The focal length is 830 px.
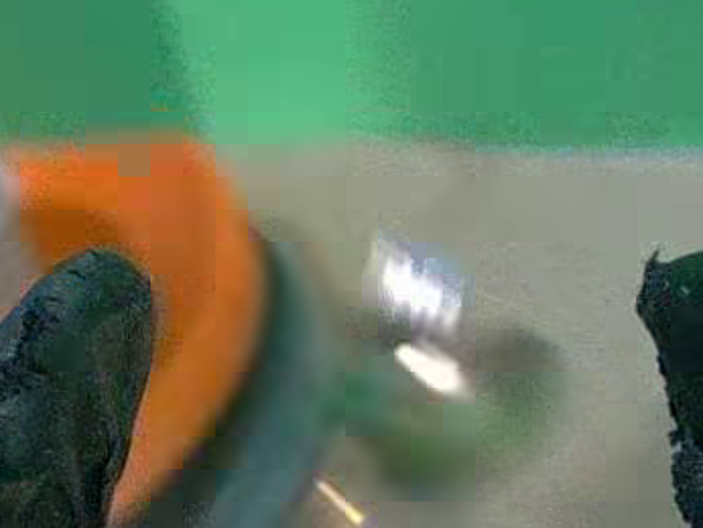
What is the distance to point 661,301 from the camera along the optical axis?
94 mm

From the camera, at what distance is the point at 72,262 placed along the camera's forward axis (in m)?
0.089

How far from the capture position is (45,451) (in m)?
0.070

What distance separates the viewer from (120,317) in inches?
3.46

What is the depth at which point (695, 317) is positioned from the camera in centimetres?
8.6
